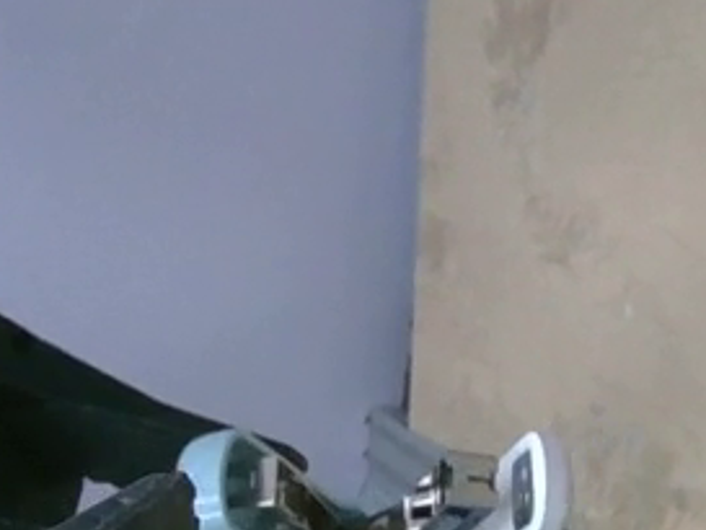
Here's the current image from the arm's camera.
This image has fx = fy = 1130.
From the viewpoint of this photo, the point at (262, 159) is eighty-seven centimetres away.
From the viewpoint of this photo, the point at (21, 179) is eighty-two centimetres away.
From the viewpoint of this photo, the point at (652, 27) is fifty-seven centimetres away.
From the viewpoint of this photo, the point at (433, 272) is eighty-four centimetres away.
